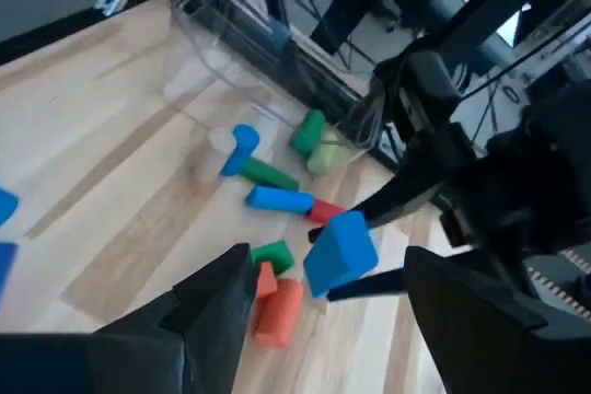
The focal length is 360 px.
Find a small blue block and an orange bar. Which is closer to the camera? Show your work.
Small blue block: at (266, 197), depth ≈ 39.5 cm
Orange bar: at (278, 316), depth ≈ 32.5 cm
Compare the depths: 32.5 < 39.5
Closer to the camera: orange bar
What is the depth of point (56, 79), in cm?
35.6
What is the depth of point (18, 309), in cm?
25.2
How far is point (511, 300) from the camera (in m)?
0.07
